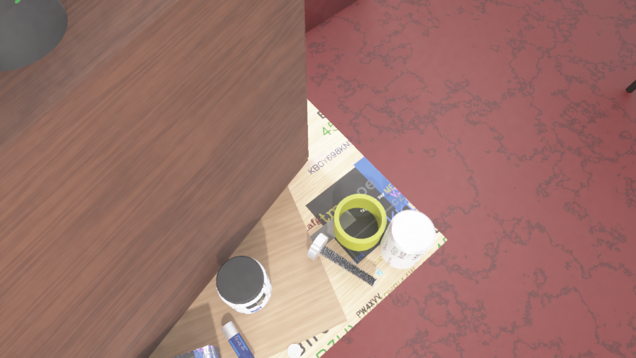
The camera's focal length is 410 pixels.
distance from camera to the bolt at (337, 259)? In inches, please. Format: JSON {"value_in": 28.1}
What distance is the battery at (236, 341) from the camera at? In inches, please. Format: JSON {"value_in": 26.3}
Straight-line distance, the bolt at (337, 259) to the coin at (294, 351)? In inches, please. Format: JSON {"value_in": 6.5}
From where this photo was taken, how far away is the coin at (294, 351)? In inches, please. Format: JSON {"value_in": 26.8}
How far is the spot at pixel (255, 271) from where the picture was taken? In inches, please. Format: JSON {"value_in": 24.9}
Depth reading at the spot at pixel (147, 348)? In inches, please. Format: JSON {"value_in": 25.7}
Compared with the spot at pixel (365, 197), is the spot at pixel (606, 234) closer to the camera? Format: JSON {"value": false}
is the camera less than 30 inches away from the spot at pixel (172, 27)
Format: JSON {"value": true}
